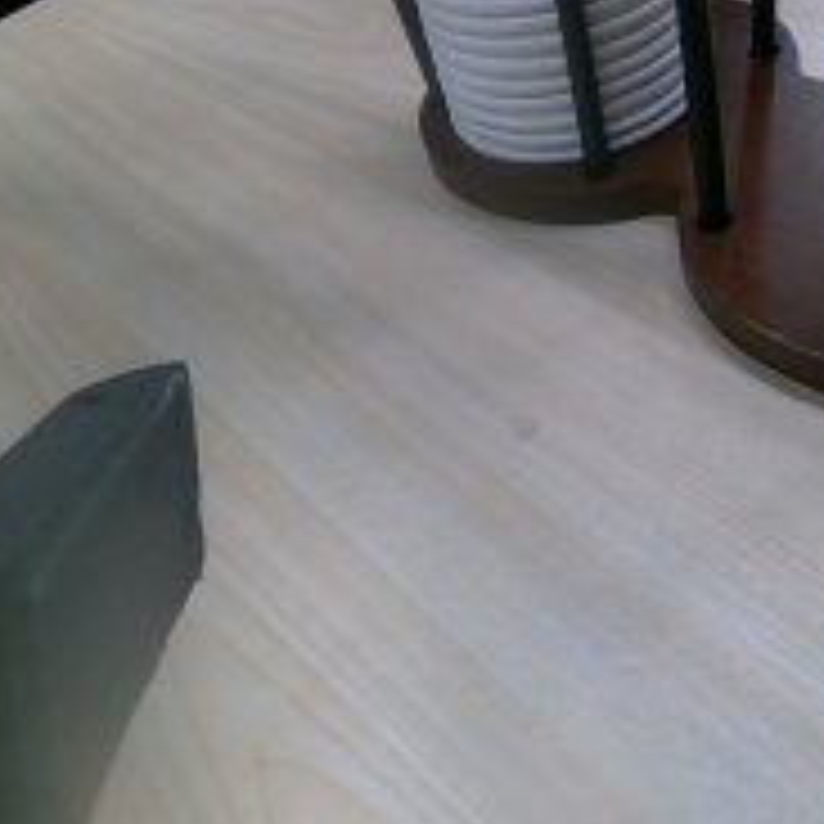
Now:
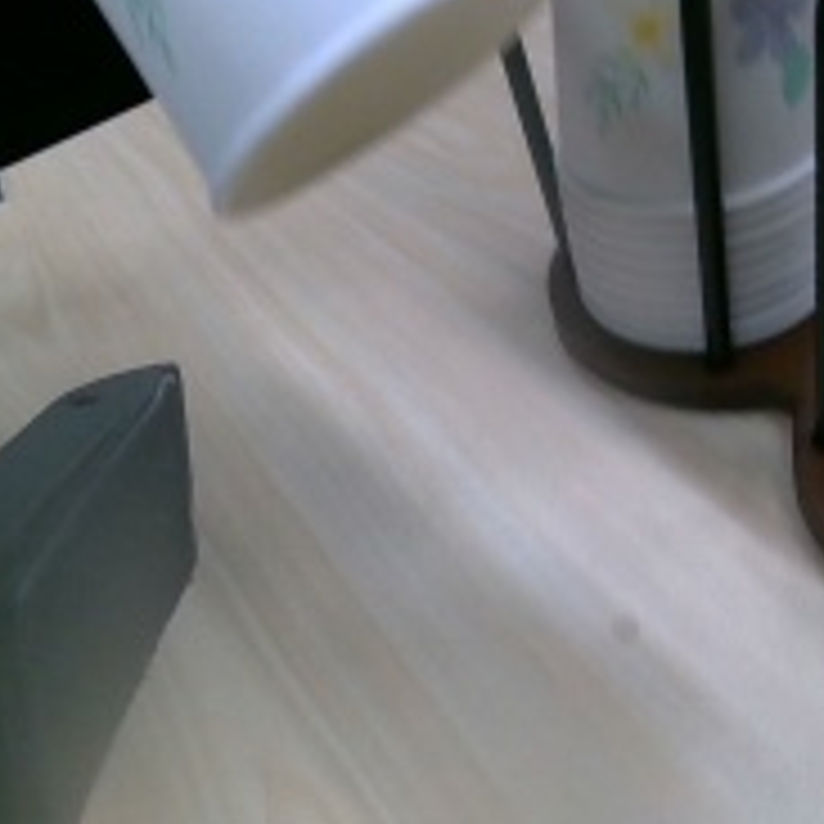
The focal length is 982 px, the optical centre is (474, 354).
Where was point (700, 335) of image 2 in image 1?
[575, 142]
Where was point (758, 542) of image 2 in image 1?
[652, 331]
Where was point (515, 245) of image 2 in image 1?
[383, 102]
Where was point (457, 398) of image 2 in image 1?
[336, 248]
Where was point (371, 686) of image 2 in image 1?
[269, 521]
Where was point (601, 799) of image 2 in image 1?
[514, 584]
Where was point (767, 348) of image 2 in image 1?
[643, 147]
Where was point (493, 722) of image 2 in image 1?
[397, 533]
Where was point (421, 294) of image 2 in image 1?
[291, 160]
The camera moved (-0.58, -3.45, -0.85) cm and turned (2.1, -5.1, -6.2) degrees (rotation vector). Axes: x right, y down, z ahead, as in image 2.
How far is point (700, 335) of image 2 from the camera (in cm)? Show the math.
In image 1: (575, 142)
Lens distortion: small
Corrected for the turn = (575, 142) rotated by (-2.1, 5.1, 6.2) degrees = (684, 194)
Shift in y = 194 − 335 = -141 px
Pixels from centre = 194 − 354 = -160 px
Depth = (focal length × move down − pixels from centre × move ahead) ÷ shift = (982 × (-3.45) − (-160) × (-0.85)) ÷ (-141) = (-3387.9 − 136) ÷ (-141) = -3523.9 ÷ (-141) = 25.0 cm
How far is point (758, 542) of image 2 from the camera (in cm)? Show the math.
In image 1: (652, 331)
Lens distortion: small
Corrected for the turn = (652, 331) rotated by (-2.1, 5.1, 6.2) degrees = (743, 391)
Shift in y = 391 − 542 = -151 px
Pixels from centre = 391 − 354 = 37 px
Depth = (focal length × move down − pixels from centre × move ahead) ÷ shift = (982 × (-3.45) − 37 × (-0.85)) ÷ (-151) = (-3387.9 − (-31.45)) ÷ (-151) = -3356.45 ÷ (-151) = 22.2 cm
